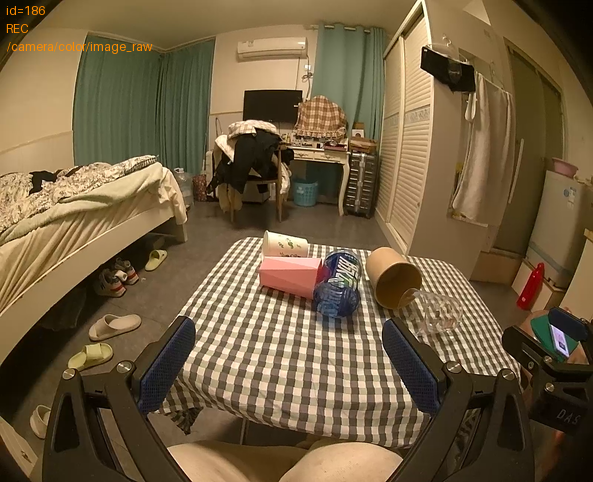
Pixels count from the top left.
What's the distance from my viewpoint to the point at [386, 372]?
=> 0.8 feet from the camera.
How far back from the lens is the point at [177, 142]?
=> 9.5 feet from the camera.
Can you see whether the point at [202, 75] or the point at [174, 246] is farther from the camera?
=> The point at [202, 75].
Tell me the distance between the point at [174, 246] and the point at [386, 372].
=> Just about 5.7 feet.
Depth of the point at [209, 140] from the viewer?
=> Maybe 9.2 feet.
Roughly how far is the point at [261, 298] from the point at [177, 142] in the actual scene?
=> I get 11.5 feet.
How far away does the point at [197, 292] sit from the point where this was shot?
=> It's roughly 1.2 feet from the lens.
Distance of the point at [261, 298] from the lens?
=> That's 1.2 feet.
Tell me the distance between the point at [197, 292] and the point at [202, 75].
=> Looks like 11.3 feet.
